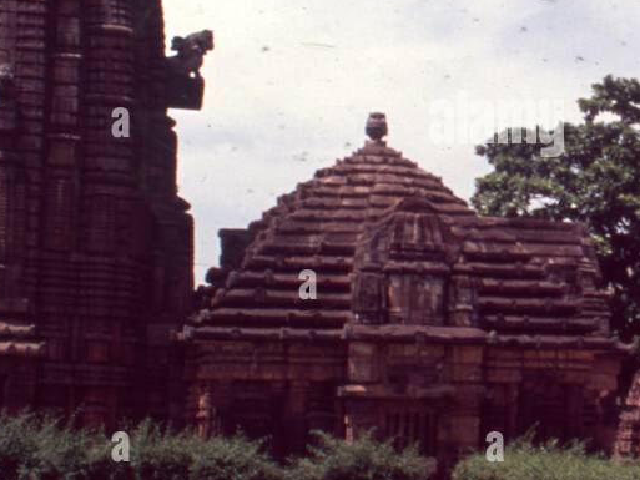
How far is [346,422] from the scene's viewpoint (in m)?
25.1

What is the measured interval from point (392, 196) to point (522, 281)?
3.19m

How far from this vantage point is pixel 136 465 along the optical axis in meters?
21.7

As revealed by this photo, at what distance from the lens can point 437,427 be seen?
81.1 ft

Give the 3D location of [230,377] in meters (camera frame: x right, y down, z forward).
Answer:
(-1.56, 2.43, 25.78)

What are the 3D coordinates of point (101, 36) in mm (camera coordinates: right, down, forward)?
(-4240, -3993, 28494)

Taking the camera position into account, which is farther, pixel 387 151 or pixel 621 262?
pixel 621 262

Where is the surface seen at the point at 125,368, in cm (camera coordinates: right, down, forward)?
(-367, 244, 2798)

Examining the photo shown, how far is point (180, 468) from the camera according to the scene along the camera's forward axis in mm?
21809

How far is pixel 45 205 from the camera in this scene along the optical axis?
90.5 ft

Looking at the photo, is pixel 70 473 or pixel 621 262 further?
pixel 621 262

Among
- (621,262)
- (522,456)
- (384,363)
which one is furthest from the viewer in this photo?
(621,262)

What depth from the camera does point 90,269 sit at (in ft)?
91.1

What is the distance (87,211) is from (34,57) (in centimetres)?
306

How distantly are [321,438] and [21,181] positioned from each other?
753cm

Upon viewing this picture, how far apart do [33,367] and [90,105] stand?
5.23 metres

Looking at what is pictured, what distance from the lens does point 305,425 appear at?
2576cm

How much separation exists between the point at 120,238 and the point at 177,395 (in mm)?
3239

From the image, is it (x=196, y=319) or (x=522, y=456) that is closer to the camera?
(x=522, y=456)

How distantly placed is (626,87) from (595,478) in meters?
22.3

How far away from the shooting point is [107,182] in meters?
28.0

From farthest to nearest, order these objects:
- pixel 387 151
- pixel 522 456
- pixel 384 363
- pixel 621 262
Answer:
pixel 621 262
pixel 387 151
pixel 384 363
pixel 522 456

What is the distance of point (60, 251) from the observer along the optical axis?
2752 centimetres
